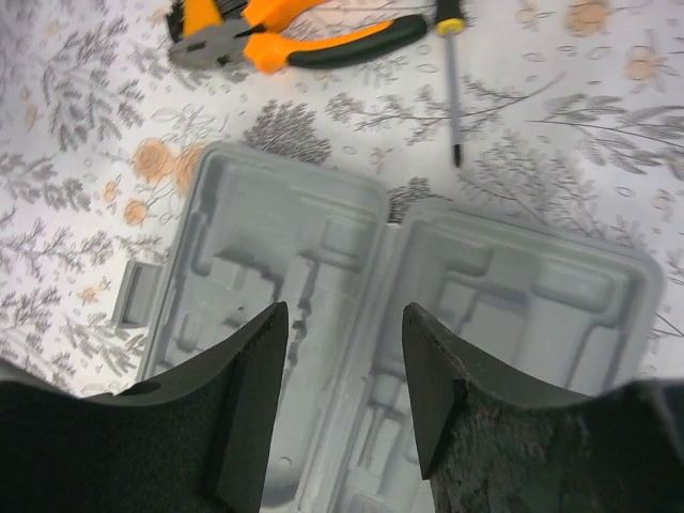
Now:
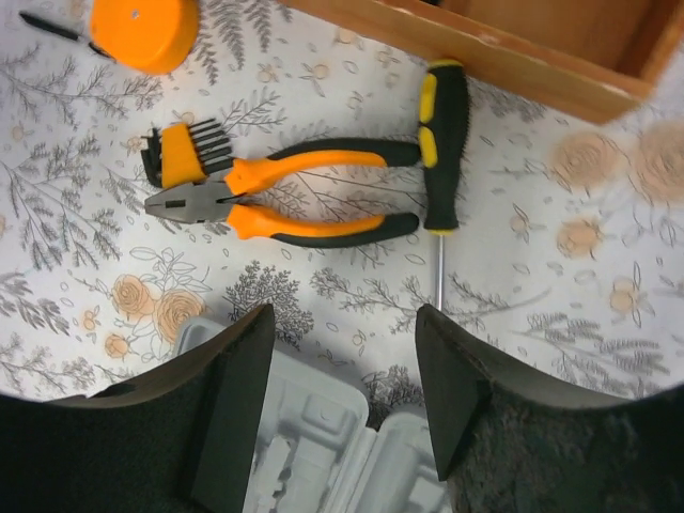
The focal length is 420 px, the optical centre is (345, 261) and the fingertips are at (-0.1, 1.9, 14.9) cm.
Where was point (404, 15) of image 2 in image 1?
out of view
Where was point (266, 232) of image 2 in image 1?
[281, 55]
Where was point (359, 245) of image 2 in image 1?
[371, 61]
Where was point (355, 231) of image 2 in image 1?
[364, 36]
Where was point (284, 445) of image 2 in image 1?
[303, 265]
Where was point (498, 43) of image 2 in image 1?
out of view
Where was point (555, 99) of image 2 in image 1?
out of view
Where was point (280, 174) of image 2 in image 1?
[295, 8]
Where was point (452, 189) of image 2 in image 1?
out of view
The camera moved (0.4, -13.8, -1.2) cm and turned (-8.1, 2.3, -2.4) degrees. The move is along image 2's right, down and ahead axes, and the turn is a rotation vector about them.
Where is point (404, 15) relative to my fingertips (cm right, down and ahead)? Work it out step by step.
Same point in image 1: out of view, so can't triangulate
Estimated depth ~ 17.6 cm
Right of the camera = (x - centre x) * depth / focal length = (404 - 345) * 17.6 / 420 = 2.5 cm
Down from the camera = (y - centre y) * depth / focal length = (15 - 261) * 17.6 / 420 = -10.3 cm
From the fingertips = (right, down, depth) - fingertips = (2.5, -10.3, 17.6) - (-0.1, 1.9, 14.9) = (2.6, -12.2, 2.7) cm
Between the fingers? no
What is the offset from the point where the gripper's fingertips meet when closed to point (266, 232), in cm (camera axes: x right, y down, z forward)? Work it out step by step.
Same point in image 1: (281, 55)
Lens distortion: small
Corrected for the turn = (281, 55) rotated by (8.1, -2.3, 2.4) degrees = (268, -30)
Shift in y = -30 - 232 = -262 px
Pixels from centre = -30 - 261 = -291 px
Depth = (focal length * move down - pixels from centre * move ahead) / shift = (420 * (-13.8) - (-291) * (-1.2)) / (-262) = (-5796 - 349.2) / (-262) = -6145.2 / (-262) = 23.5 cm
Right of the camera = (x - centre x) * depth / focal length = (266 - 345) * 23.5 / 420 = -4.4 cm
Down from the camera = (y - centre y) * depth / focal length = (232 - 261) * 23.5 / 420 = -1.6 cm
From the fingertips = (right, down, depth) - fingertips = (-4.4, -1.6, 23.5) - (-0.1, 1.9, 14.9) = (-4.3, -3.5, 8.6) cm
Between the fingers? no
